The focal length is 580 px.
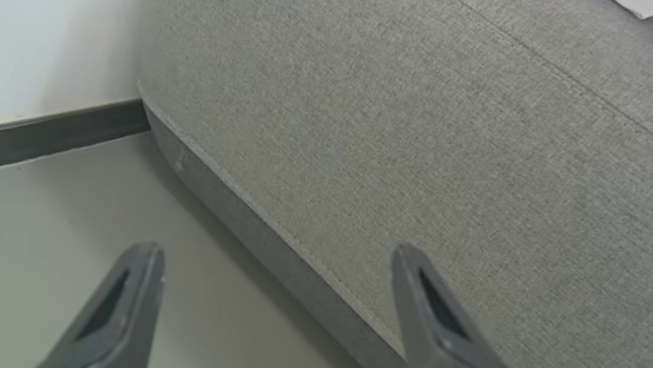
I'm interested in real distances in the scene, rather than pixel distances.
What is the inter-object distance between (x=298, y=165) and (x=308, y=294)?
0.369 feet

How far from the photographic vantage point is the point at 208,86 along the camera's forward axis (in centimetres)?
46.3

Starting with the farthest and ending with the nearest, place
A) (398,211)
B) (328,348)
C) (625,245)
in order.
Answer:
(328,348) > (398,211) > (625,245)

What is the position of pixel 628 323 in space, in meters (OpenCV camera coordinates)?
(0.166, 0.077, 0.320)

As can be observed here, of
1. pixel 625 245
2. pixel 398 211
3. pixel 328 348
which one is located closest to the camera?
pixel 625 245

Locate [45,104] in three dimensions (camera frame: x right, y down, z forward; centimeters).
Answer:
(-27.4, -7.9, 54.4)

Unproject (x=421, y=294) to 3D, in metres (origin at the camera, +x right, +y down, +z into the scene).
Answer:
(0.017, 0.020, 0.101)

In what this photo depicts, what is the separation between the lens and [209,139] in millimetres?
474

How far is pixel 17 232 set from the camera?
48.1 cm

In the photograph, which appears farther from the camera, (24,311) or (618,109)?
(24,311)

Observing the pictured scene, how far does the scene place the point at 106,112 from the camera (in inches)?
23.80

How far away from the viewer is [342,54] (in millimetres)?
389

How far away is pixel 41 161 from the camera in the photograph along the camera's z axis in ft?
1.83

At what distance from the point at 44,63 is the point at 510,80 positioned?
1.332 feet

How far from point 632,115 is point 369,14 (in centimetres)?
16.4

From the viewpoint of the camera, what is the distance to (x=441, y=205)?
1.208 feet

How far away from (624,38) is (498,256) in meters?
0.15

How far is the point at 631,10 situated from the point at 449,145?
0.15 m

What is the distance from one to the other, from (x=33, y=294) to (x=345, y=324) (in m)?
0.26

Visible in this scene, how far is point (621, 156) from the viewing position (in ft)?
1.05

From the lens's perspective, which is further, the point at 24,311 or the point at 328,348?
the point at 328,348

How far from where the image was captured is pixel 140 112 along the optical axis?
0.64 m

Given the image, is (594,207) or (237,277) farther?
(237,277)
